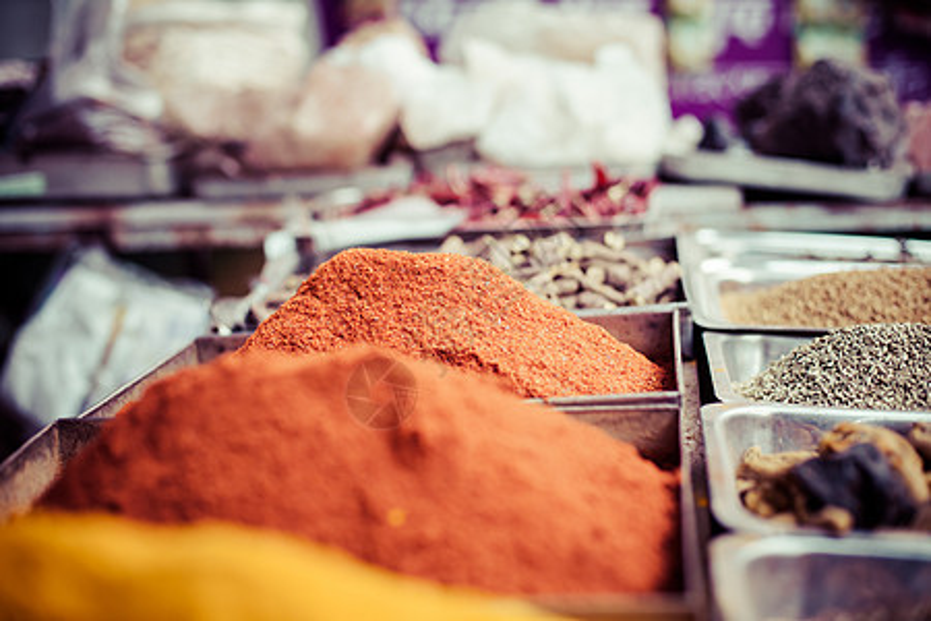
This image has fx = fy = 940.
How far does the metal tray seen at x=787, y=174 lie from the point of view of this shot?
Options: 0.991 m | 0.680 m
0.991 m
